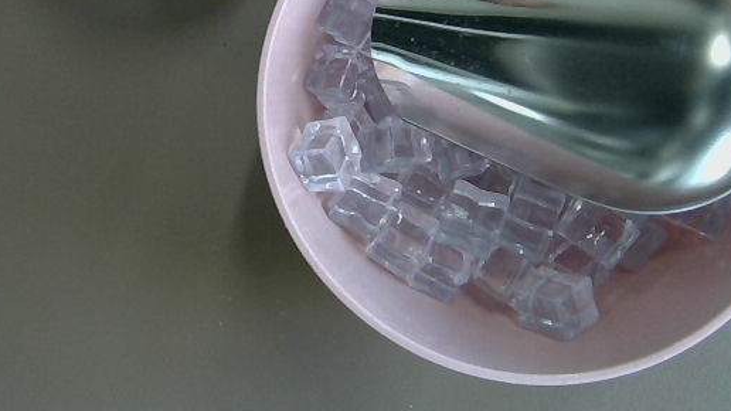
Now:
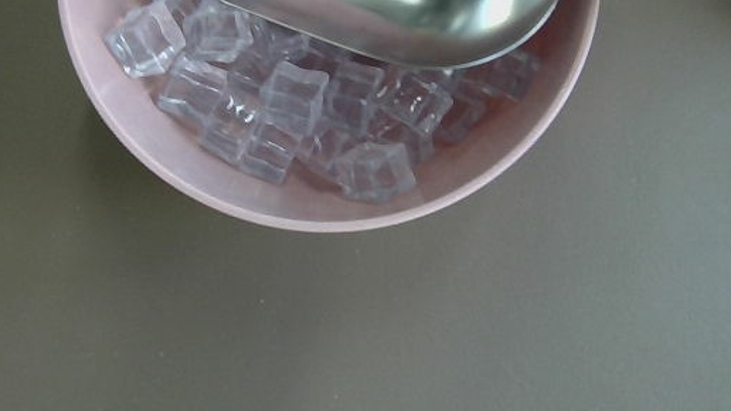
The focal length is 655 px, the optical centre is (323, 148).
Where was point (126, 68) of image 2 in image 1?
[303, 179]
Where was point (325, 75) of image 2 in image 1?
[506, 198]
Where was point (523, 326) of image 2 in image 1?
out of view
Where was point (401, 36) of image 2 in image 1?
[605, 178]
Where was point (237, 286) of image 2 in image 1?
[385, 389]
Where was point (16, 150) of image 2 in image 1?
[170, 236]
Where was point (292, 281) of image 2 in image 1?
[441, 387]
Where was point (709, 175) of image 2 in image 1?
out of view
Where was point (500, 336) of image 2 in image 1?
out of view
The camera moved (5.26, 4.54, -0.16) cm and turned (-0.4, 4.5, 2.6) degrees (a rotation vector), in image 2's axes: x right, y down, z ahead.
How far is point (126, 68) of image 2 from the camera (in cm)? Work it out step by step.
Match in image 1: (303, 179)
Lens distortion: small
Corrected for the turn = (303, 179) rotated by (0.4, -4.5, -2.6) degrees = (253, 177)
Shift in x = 253 - 126 = 127 px
Pixels from centre = 253 - 323 = -70 px
Depth = (focal length × move right - pixels from centre × move ahead) / shift = (655 × 5.26 - (-70) × (-0.16)) / 127 = (3445.3 - 11.2) / 127 = 3434.1 / 127 = 27.0 cm
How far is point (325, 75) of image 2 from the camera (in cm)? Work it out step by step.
Match in image 1: (506, 198)
Lens distortion: small
Corrected for the turn = (506, 198) rotated by (0.4, -4.5, -2.6) degrees = (453, 185)
Shift in x = 453 - 325 = 128 px
Pixels from centre = 453 - 323 = 130 px
Depth = (focal length × move right - pixels from centre × move ahead) / shift = (655 × 5.26 - 130 × (-0.16)) / 128 = (3445.3 - (-20.8)) / 128 = 3466.1 / 128 = 27.1 cm
